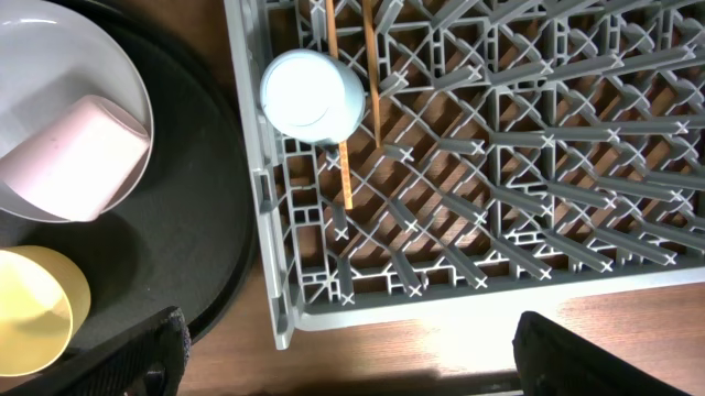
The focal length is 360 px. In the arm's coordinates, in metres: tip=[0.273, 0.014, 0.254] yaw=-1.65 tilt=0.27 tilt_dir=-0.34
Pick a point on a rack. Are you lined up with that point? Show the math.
Rack: pixel (551, 165)
Going straight down, the gripper lands at: (331, 188)
Offset right in the image ≈ 0.213 m
Offset up in the image ≈ 0.023 m
Image right, in the arm's axes = (cos(yaw), sin(yaw)) = (cos(-1.65), sin(-1.65)) = (-0.079, -0.997)
Image up, in the arm's axes = (-sin(yaw), cos(yaw)) = (0.997, -0.079)
Move = offset right · image right + offset up · image up = 0.213 · (-0.079, -0.997) + 0.023 · (0.997, -0.079) = (0.006, -0.214) m
New position = tip + move = (0.273, 0.014) + (0.006, -0.214) = (0.279, -0.200) m
Length of the move = √(0.006² + (-0.214)²) = 0.214 m
Lined up (within 0.02 m)? 0.214 ≥ 0.02, so no
